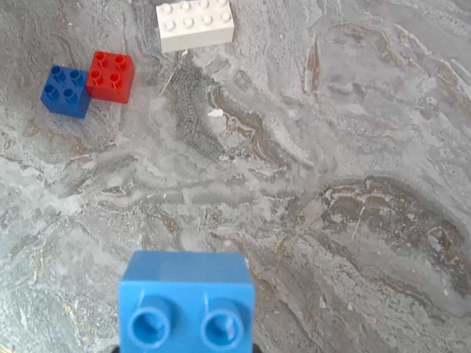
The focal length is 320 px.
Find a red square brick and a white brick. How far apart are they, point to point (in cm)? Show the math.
Red square brick: at (111, 75), depth: about 26.2 cm
White brick: at (194, 23), depth: about 27.8 cm
Difference in the image plane: about 8.2 cm
Depth difference = 27.8 - 26.2 = 1.6 cm
Distance = sqrt(difference in the image plane^2 + depth difference^2) = sqrt(8.2^2 + 1.6^2) = 8.4 cm
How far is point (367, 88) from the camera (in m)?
0.28
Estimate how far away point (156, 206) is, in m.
0.25
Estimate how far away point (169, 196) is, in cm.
25.6
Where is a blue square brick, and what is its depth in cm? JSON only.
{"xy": [185, 294], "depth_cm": 7.8}
